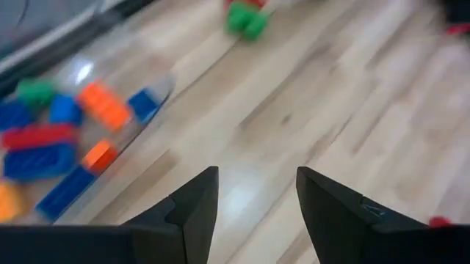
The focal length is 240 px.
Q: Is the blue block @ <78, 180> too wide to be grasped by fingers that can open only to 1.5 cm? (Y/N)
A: Y
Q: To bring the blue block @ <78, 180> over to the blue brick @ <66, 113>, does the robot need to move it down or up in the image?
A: up
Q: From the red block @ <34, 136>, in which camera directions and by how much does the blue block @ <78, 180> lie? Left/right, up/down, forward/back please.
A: 5 cm right, 5 cm down and 1 cm forward
